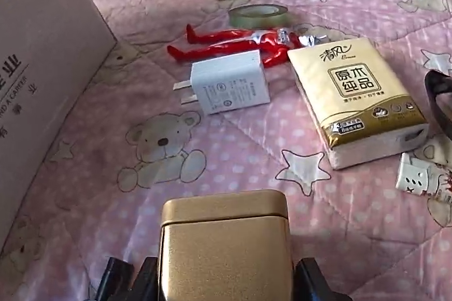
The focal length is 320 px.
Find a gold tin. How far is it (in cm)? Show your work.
Position in the image: (225, 264)
Edges: (158, 271), (293, 265)
Apparent span = sqrt((293 - 158)^2 + (271 - 265)^2) = 135 px
Physical span: about 4.5 cm
Depth = focal length * physical span / apparent span = 320 * 4.5 / 135 = 10.7 cm
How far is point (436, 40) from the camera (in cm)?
18.2
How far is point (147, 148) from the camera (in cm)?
20.0
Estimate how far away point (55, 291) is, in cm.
16.4
